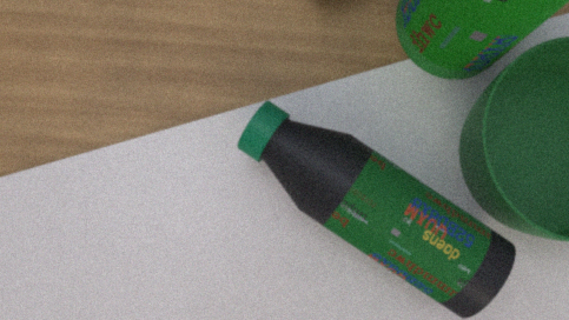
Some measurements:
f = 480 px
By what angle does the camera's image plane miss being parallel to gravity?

81 degrees.

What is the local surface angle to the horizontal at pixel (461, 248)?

5 degrees.

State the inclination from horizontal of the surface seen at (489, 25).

90 degrees.

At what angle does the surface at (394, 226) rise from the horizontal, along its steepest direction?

17 degrees.

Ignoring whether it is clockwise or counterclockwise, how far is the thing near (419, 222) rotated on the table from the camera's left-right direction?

34 degrees.

